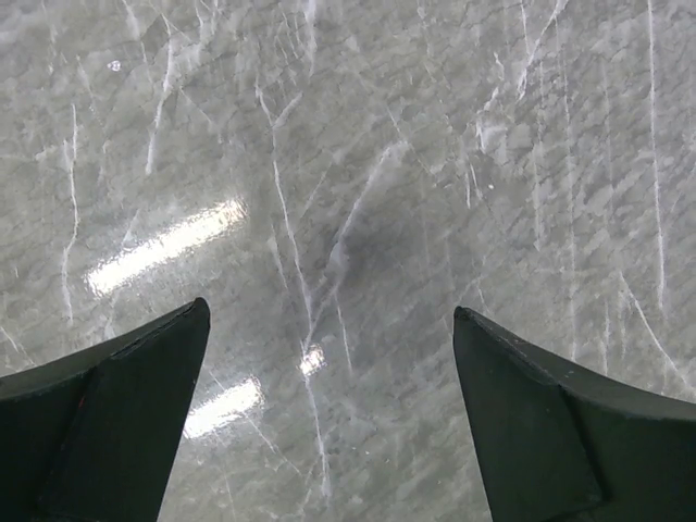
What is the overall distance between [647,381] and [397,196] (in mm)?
253

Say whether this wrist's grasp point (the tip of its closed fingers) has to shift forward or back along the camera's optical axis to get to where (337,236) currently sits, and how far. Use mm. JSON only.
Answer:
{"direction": "forward", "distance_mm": 136}

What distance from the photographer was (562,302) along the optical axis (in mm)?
319

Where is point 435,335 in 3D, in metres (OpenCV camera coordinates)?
(0.063, 0.051, 0.302)

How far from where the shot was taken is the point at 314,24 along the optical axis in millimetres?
275

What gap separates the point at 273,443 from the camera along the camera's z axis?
28.6cm

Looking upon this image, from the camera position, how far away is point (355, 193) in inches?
11.25

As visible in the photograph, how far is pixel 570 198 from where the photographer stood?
31.5 centimetres

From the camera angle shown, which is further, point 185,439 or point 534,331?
point 534,331

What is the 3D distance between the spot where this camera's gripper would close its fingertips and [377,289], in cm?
14.6

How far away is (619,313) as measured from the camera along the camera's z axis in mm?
328

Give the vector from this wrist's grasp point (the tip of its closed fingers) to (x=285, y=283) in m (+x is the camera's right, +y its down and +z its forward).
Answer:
(-0.034, -0.005, 0.132)

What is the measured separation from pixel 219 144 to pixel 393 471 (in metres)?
0.254

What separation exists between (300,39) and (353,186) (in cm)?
10.0

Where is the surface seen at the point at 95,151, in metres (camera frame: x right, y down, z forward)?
(-0.153, -0.068, 0.256)

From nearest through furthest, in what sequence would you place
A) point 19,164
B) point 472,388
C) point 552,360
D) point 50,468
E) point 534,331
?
point 50,468, point 552,360, point 472,388, point 19,164, point 534,331

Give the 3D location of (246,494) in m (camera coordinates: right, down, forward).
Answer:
(-0.068, 0.155, 0.285)

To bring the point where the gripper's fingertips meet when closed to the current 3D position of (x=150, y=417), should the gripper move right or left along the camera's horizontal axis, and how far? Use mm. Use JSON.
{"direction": "left", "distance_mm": 44}

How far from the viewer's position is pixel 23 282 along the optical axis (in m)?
0.253

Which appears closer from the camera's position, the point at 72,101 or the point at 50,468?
the point at 50,468

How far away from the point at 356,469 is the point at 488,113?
268 mm

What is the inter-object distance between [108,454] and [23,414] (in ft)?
0.095

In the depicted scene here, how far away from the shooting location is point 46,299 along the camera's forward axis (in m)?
0.256

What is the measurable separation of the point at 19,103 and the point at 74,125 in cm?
3.1

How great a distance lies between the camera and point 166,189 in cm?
26.5

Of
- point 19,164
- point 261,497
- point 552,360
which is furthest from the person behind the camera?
point 261,497

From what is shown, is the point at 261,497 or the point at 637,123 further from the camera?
the point at 637,123
